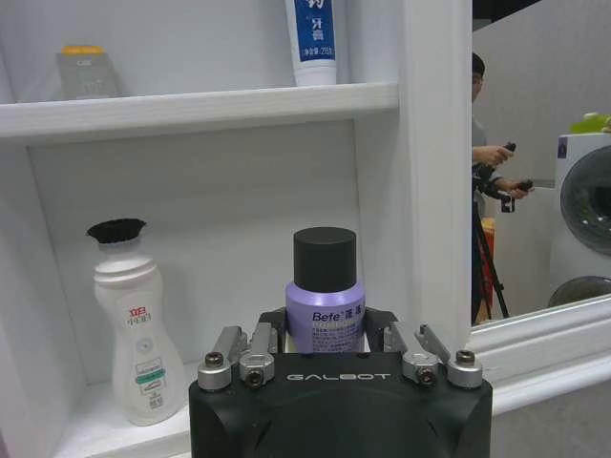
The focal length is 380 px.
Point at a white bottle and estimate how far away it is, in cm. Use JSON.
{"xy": [132, 336], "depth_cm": 25.4}
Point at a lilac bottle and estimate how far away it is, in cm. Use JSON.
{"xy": [324, 303], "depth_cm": 17.6}
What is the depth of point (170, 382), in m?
0.271
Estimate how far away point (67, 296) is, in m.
0.308
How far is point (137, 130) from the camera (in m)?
0.230
